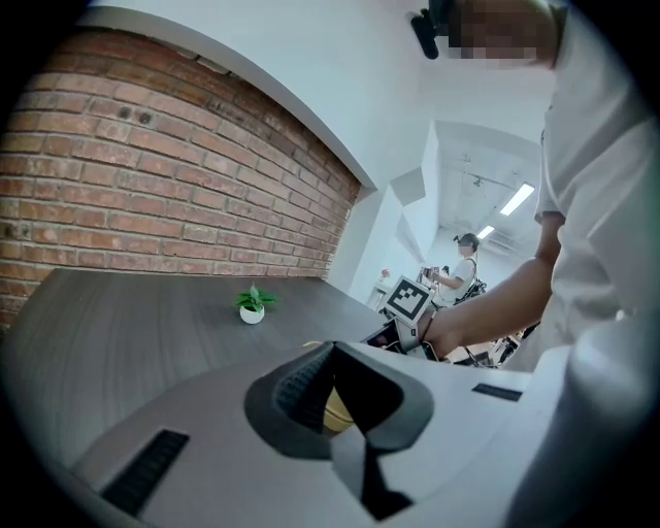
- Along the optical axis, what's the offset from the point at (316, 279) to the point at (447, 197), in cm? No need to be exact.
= 223
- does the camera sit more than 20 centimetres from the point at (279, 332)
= Yes
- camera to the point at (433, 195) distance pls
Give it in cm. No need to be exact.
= 236
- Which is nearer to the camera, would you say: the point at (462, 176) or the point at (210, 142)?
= point at (210, 142)
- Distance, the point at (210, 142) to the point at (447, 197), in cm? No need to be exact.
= 453
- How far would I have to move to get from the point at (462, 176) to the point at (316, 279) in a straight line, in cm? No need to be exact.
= 340
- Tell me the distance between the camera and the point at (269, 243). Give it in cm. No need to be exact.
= 66
